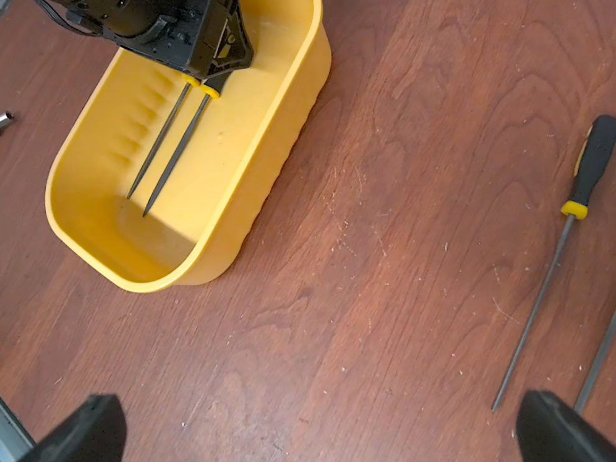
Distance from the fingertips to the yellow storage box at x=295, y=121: 23.7 centimetres.
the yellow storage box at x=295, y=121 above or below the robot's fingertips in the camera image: Above.
